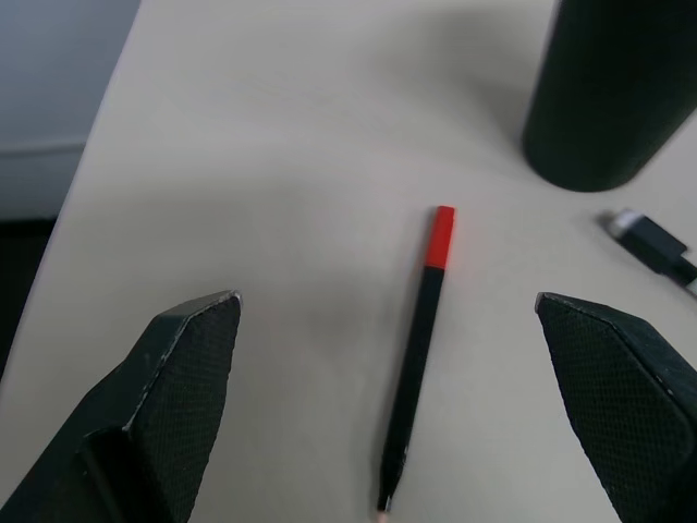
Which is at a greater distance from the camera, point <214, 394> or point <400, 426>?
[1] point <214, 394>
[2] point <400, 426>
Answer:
[2]
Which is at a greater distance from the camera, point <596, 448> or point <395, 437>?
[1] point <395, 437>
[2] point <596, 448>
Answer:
[1]
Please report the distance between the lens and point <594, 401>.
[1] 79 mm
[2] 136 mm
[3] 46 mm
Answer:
[1]
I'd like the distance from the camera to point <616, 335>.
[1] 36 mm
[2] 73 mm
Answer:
[2]
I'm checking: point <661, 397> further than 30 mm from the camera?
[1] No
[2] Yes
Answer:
[2]
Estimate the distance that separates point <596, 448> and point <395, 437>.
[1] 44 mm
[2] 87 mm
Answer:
[2]
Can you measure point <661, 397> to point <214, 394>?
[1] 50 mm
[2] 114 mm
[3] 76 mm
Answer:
[3]
